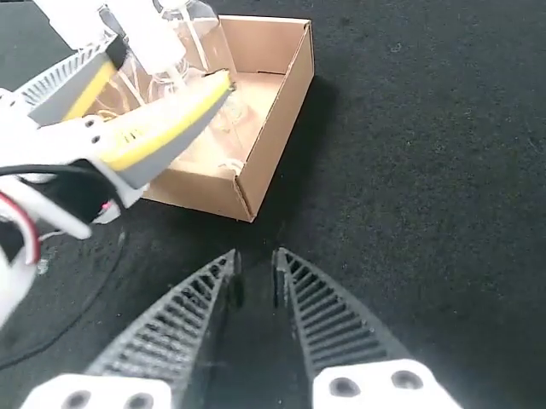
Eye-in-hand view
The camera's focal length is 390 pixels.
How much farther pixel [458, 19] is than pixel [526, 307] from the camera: 118 mm.
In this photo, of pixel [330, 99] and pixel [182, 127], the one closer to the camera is pixel [182, 127].
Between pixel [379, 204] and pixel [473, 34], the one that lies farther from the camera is pixel [473, 34].
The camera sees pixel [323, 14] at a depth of 353 mm.
